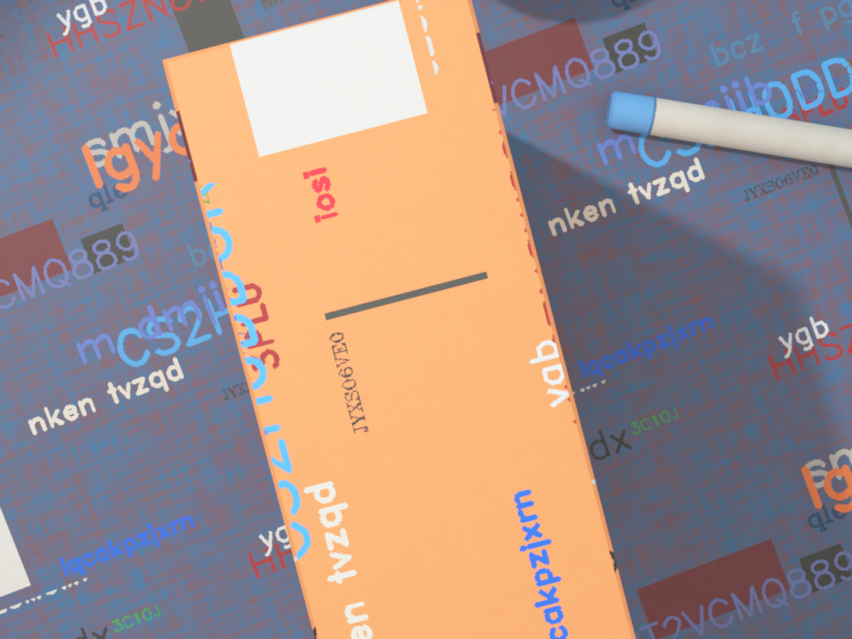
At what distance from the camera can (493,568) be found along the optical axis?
29.9 centimetres

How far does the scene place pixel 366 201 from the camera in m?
0.30

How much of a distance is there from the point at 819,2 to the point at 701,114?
56mm

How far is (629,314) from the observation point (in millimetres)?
517

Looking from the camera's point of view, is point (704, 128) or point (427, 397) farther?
point (704, 128)

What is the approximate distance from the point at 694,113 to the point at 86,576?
24.7cm

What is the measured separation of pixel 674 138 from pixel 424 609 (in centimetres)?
25.1

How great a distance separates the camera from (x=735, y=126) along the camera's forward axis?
0.50 meters

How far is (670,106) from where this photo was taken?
1.652 feet

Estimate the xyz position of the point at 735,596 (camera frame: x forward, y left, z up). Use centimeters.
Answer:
(52.0, -10.1, -9.0)

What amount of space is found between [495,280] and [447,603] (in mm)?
61

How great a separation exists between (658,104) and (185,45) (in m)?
0.15

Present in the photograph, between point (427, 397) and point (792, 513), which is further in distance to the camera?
point (792, 513)

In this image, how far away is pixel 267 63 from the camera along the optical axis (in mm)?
295

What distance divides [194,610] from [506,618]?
0.794ft

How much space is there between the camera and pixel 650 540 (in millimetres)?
519

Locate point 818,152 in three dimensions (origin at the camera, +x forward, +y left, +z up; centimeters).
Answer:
(50.4, -12.5, 5.3)

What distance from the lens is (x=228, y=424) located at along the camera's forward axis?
51.8 centimetres

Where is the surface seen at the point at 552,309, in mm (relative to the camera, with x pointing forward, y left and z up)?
(516, -41, 3)

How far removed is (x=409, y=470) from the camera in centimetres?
29.8
